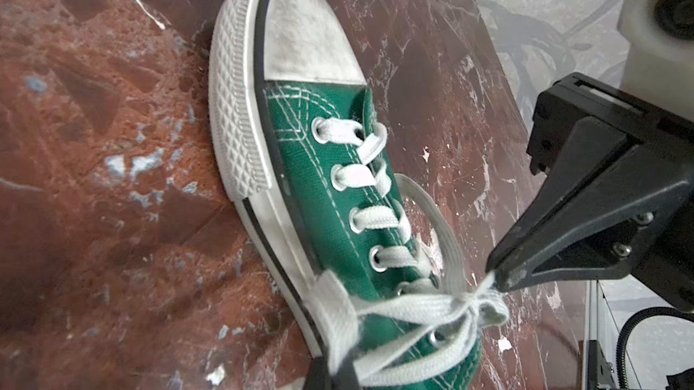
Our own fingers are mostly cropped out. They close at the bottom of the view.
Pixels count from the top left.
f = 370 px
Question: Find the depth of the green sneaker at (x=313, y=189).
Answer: 5.1 inches

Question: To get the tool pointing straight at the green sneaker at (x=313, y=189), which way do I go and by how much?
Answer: 0.2 inches left and 0.9 inches up

